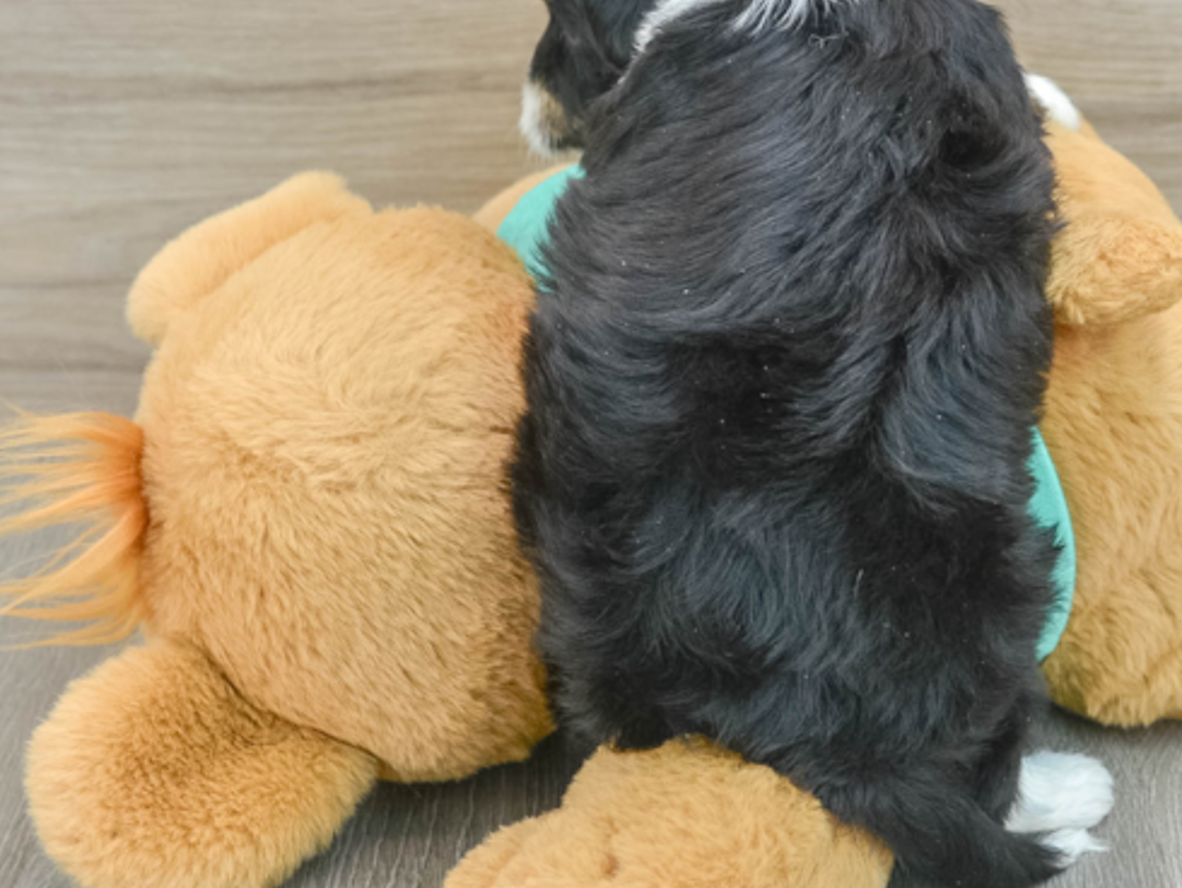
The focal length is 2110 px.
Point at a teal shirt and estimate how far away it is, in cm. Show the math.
Position in the image: (1040, 464)
Opposite edges: (519, 203), (1074, 561)
Size in the image = √((1074 - 519)² + (561 - 203)²) = 660 px
Actual size ≈ 18.3 cm
Distance from the camera = focal length × actual size / size in the image = 2110 × 18.3 / 660 = 58.5 cm
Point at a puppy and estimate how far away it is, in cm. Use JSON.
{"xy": [797, 351], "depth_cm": 50.5}
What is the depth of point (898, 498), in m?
0.51
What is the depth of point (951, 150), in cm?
52.2
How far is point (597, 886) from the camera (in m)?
0.51
